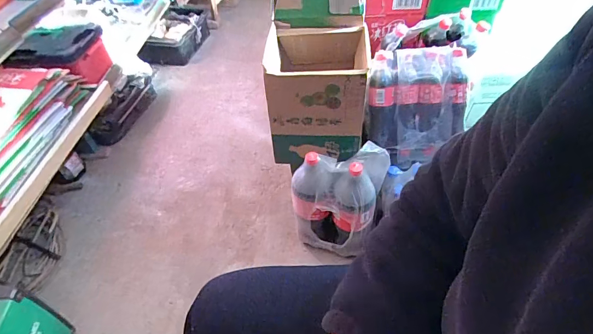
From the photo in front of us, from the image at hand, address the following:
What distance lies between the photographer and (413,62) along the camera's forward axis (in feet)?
2.812

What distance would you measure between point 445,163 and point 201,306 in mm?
371

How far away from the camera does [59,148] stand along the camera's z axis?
3.622 feet

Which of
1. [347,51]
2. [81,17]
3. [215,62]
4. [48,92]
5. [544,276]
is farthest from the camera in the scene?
[215,62]

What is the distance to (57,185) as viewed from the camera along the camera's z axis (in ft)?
4.038

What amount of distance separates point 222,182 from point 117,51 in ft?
2.165

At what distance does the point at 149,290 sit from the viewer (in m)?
1.002

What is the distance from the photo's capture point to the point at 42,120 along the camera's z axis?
1033 mm

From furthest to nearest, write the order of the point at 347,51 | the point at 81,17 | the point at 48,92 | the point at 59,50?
the point at 81,17, the point at 59,50, the point at 48,92, the point at 347,51

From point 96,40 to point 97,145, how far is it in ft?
1.179

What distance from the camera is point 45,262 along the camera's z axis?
105.2 centimetres

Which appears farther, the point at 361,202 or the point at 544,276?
the point at 361,202

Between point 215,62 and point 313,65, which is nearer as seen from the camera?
point 313,65

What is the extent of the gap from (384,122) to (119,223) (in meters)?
0.857

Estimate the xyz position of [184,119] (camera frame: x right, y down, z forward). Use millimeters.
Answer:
(-442, -188, 1460)

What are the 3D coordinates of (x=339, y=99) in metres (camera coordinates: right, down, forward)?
(0.095, -0.147, 0.793)

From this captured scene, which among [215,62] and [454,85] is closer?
[454,85]

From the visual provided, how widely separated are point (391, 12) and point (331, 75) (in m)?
0.423

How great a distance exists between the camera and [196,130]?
1.418 m

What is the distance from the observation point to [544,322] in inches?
7.02

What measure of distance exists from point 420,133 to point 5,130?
3.387 feet

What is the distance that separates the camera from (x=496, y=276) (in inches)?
8.23

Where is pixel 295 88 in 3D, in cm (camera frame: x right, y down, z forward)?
(-0.1, -16.8, 77.9)
